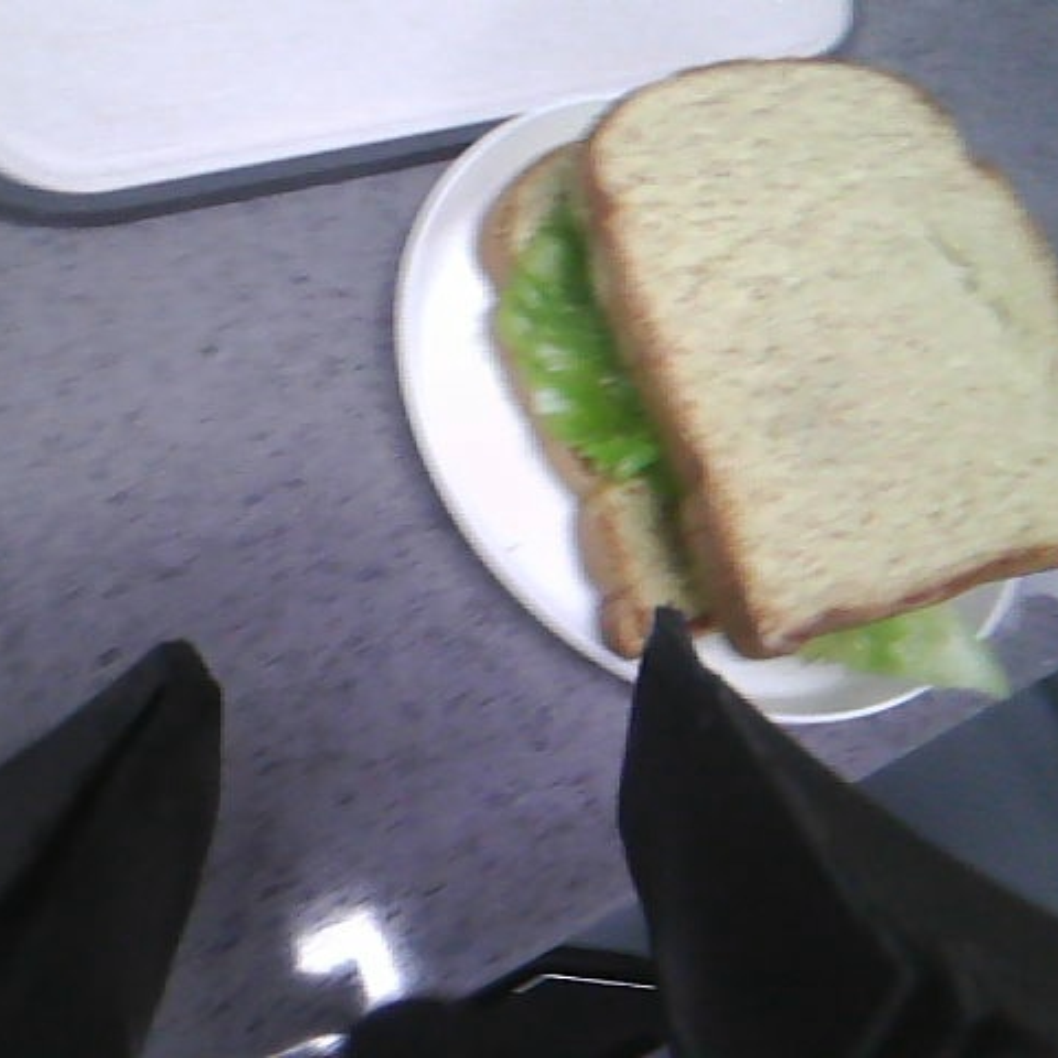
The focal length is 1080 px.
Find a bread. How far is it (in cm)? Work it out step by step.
Position in the image: (843, 331)
Edge pixels: (773, 62), (954, 594)
Size in the image = sqrt((954 - 773)^2 + (594 - 62)^2) = 562 px
Real size: about 13.8 cm
Depth = focal length * real size / size in the image = 1080 * 13.8 / 562 = 26.5 cm
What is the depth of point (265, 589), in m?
0.254
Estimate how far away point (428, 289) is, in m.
0.283
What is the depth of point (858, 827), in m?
0.085
